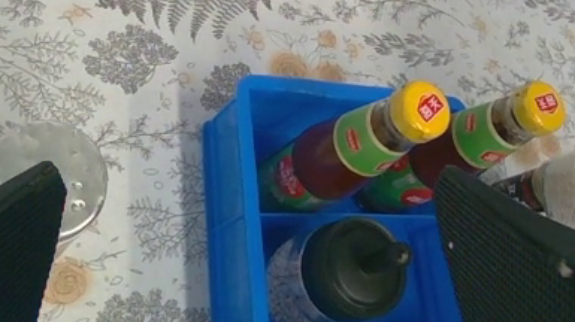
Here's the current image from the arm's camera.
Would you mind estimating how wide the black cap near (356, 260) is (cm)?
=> about 6.5 centimeters
